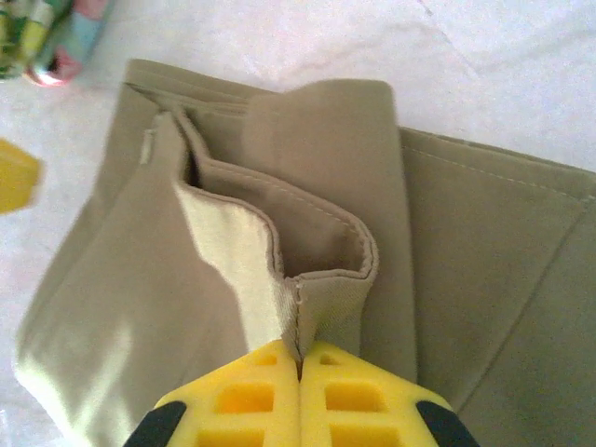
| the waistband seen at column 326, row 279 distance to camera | 9 cm. |
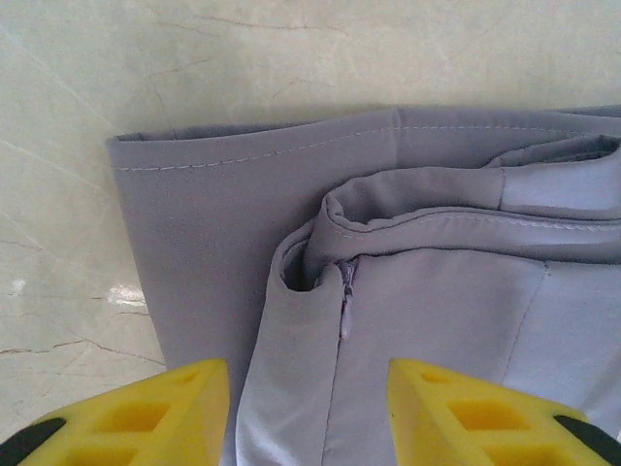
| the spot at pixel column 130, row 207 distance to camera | 12 cm. |
